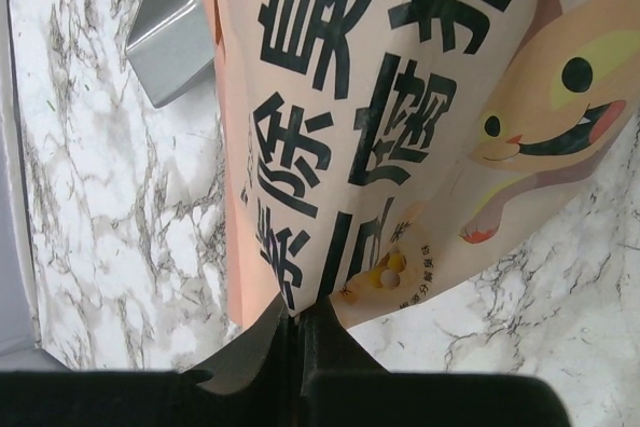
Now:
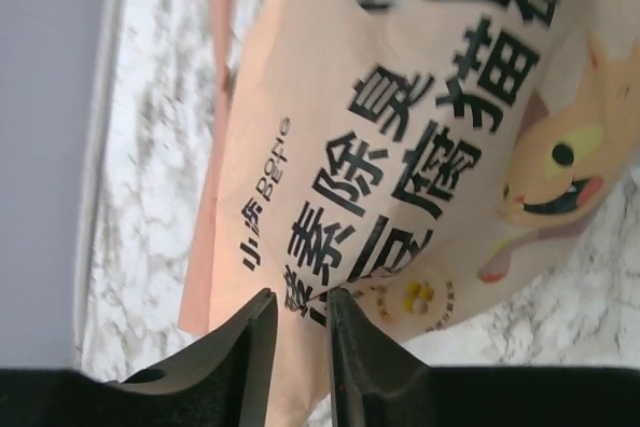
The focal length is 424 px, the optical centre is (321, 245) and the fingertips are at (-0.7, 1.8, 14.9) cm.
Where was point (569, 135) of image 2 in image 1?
[588, 47]
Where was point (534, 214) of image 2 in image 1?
[534, 155]
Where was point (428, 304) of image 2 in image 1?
[400, 275]
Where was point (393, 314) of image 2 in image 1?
[357, 291]
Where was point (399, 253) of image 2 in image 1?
[372, 249]
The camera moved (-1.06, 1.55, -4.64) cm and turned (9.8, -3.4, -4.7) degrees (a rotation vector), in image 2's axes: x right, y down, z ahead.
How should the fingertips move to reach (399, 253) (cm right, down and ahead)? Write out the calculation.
Match in image 1: (372, 249)
Lens distortion: small
Corrected for the turn = (372, 249) rotated by (-9.8, 3.4, 4.7) degrees = (395, 328)
Shift in y = 328 - 253 = 75 px
Pixels from centre = 328 - 245 = 83 px
Depth = (focal length * move down - pixels from centre * move ahead) / shift = (424 * 1.55 - 83 * (-4.64)) / 75 = (657.2 - (-385.12)) / 75 = 1042.32 / 75 = 13.9 cm
Right of the camera = (x - centre x) * depth / focal length = (399 - 321) * 13.9 / 424 = 2.6 cm
Down from the camera = (y - centre y) * depth / focal length = (253 - 245) * 13.9 / 424 = 0.3 cm
Offset = (right, down, depth) - fingertips = (2.6, 0.3, 13.9) - (-0.7, 1.8, 14.9) = (3.3, -1.5, -1.0) cm
If I closed now, would that point be between the fingertips? maybe
